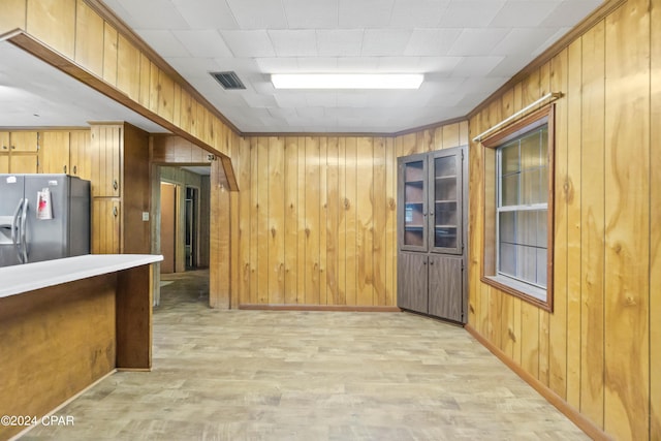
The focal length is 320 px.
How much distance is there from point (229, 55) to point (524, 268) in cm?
315

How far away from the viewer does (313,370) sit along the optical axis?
2684 millimetres

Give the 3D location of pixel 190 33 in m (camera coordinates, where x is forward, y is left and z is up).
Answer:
(2.07, 0.90, 1.21)

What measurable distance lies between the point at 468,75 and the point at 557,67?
0.63 m

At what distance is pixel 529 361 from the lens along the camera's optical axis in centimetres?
251

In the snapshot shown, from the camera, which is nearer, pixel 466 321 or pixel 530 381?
pixel 530 381

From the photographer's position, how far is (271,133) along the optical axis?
4508mm

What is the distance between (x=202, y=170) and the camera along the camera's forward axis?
8148mm

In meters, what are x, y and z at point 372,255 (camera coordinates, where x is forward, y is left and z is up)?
(4.47, -0.58, -0.49)

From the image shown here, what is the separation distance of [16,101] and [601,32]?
506cm

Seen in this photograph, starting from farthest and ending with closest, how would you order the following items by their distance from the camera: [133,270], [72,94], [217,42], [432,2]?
1. [72,94]
2. [133,270]
3. [217,42]
4. [432,2]

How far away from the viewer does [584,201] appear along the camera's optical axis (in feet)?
6.51

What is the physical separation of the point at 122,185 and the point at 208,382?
9.35ft

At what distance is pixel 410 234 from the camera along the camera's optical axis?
4.33m

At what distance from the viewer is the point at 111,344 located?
2.60 meters

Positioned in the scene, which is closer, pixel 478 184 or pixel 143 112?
pixel 143 112

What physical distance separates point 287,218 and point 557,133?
3217 mm

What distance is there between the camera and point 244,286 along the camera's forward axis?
4.56 meters

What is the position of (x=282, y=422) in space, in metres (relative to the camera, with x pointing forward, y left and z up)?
(2.01, 0.30, -1.26)

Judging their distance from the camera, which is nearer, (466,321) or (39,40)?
(39,40)

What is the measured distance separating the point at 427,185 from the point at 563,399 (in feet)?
8.38

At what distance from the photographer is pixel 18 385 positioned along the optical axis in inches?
72.6

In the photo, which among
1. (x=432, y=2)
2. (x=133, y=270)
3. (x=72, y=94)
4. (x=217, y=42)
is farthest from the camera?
(x=72, y=94)
